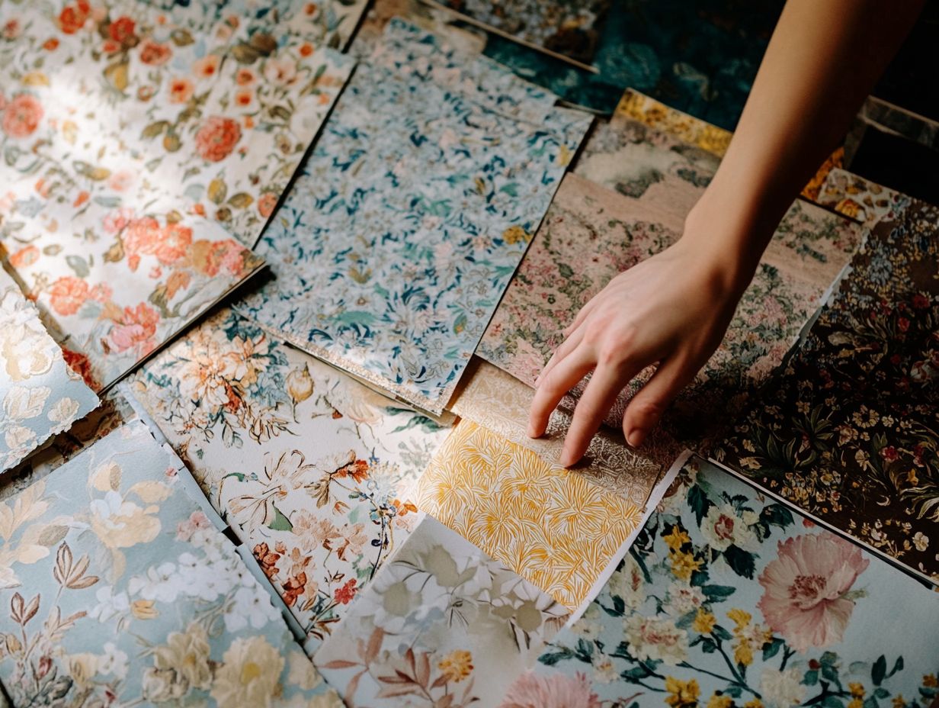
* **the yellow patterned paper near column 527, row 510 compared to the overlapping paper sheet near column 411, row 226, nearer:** the yellow patterned paper
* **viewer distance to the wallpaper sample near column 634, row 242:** 27.1 in
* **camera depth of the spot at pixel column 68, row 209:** 29.4 in
